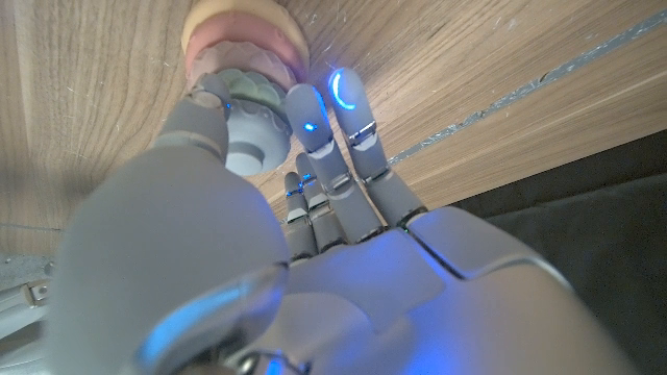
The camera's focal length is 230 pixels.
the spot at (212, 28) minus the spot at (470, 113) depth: -131 mm
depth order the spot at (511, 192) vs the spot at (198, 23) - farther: the spot at (511, 192)
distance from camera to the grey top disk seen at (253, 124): 132 mm
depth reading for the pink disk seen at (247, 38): 141 mm
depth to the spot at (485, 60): 213 mm
